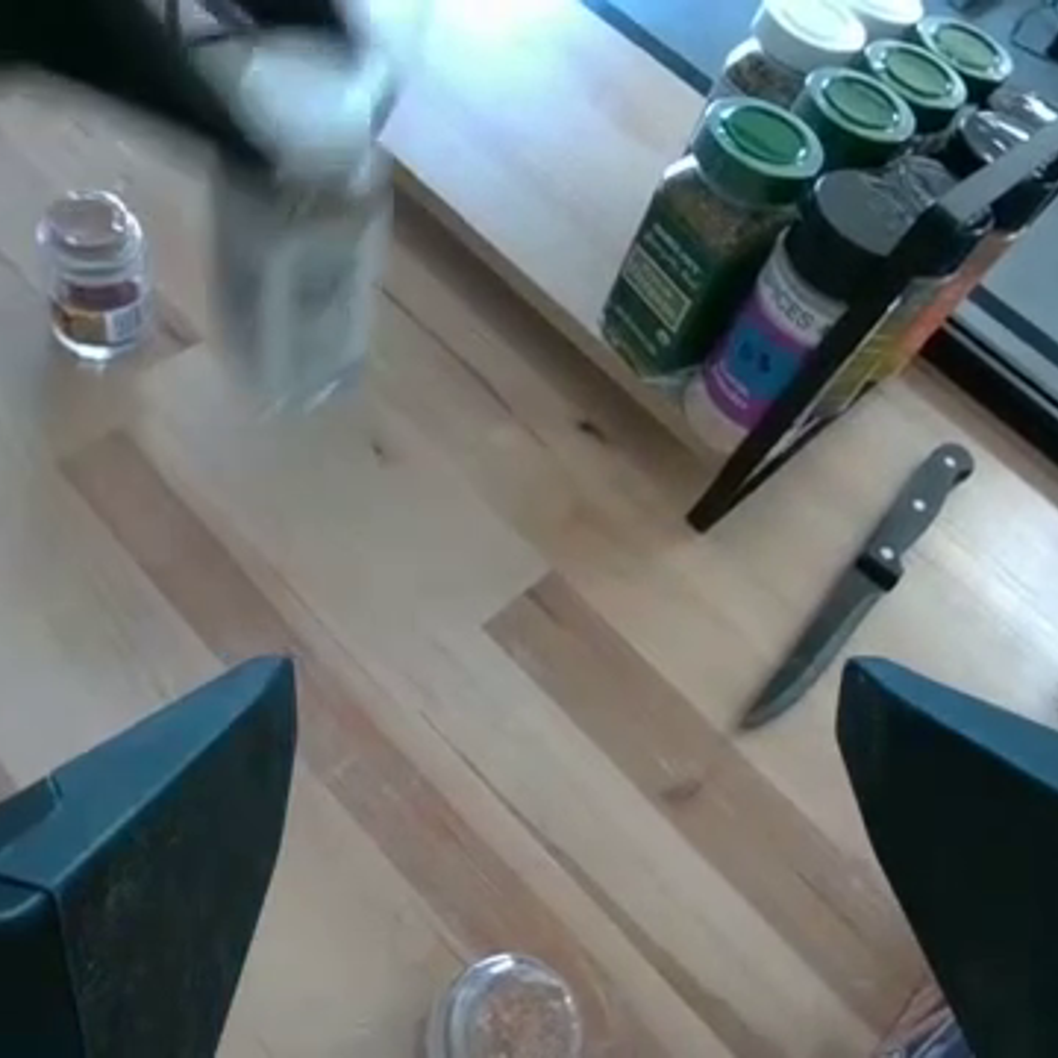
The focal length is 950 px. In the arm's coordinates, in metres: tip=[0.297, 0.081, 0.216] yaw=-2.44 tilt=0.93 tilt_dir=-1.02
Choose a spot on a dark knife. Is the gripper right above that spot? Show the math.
Dark knife: pixel (871, 574)
Going straight down, the gripper lands at: (369, 962)
Offset right in the picture ≈ 0.216 m
Offset up in the picture ≈ 0.169 m
Picture right, in the arm's axes = (cos(yaw), sin(yaw)) = (cos(-2.44), sin(-2.44)) = (-0.764, -0.645)
Picture up, in the arm's axes = (-sin(yaw), cos(yaw)) = (0.645, -0.764)
Move = offset right × picture right + offset up × picture up = 0.216 × (-0.764, -0.645) + 0.169 × (0.645, -0.764) = (-0.056, -0.268) m
Goal = tip + move = (0.297, 0.081) + (-0.056, -0.268) = (0.241, -0.187) m
Length of the move = √((-0.056)² + (-0.268)²) = 0.274 m
Lined up (within 0.02 m)? 0.274 ≥ 0.02, so no
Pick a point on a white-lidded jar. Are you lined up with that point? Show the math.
White-lidded jar: pixel (762, 60)
Going straight down, the gripper lands at: (369, 962)
Offset right in the picture ≈ 0.127 m
Offset up in the picture ≈ 0.334 m
Picture right, in the arm's axes = (cos(yaw), sin(yaw)) = (cos(-2.44), sin(-2.44)) = (-0.764, -0.645)
Picture up, in the arm's axes = (-sin(yaw), cos(yaw)) = (0.645, -0.764)
Move = offset right × picture right + offset up × picture up = 0.127 × (-0.764, -0.645) + 0.334 × (0.645, -0.764) = (0.118, -0.337) m
Goal = tip + move = (0.297, 0.081) + (0.118, -0.337) = (0.415, -0.256) m
Length of the move = √(0.118² + (-0.337)²) = 0.357 m
Lined up (within 0.02 m)? 0.357 ≥ 0.02, so no
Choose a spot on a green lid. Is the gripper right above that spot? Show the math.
Green lid: pixel (853, 107)
Going straight down, the gripper lands at: (369, 962)
Offset right in the picture ≈ 0.147 m
Offset up in the picture ≈ 0.281 m
Picture right, in the arm's axes = (cos(yaw), sin(yaw)) = (cos(-2.44), sin(-2.44)) = (-0.764, -0.645)
Picture up, in the arm's axes = (-sin(yaw), cos(yaw)) = (0.645, -0.764)
Move = offset right × picture right + offset up × picture up = 0.147 × (-0.764, -0.645) + 0.281 × (0.645, -0.764) = (0.069, -0.309) m
Goal = tip + move = (0.297, 0.081) + (0.069, -0.309) = (0.366, -0.228) m
Length of the move = √(0.069² + (-0.309)²) = 0.317 m
Lined up (within 0.02 m)? 0.317 ≥ 0.02, so no
